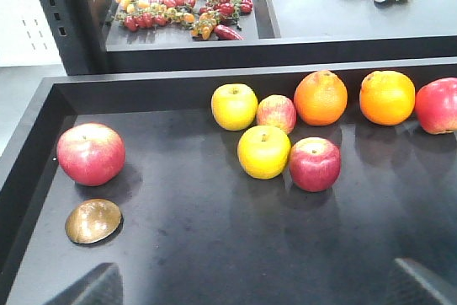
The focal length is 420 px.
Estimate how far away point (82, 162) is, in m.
0.583
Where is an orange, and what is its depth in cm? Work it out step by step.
Pixel: (320, 98)
Endpoints: (301, 118), (340, 79)
Size in the image = √((340 − 301)² + (118 − 79)²) = 55 px
Actual size ≈ 9.0 cm
Distance = focal length × actual size ÷ size in the image = 420 × 9.0 ÷ 55 = 68.7 cm
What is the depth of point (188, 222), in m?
0.584
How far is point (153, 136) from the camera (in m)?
0.725
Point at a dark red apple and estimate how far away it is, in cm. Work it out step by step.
Pixel: (314, 156)
Endpoints: (314, 137), (314, 191)
Size in the image = 191 − 137 = 54 px
Actual size ≈ 8.0 cm
Distance = focal length × actual size ÷ size in the image = 420 × 8.0 ÷ 54 = 62.2 cm
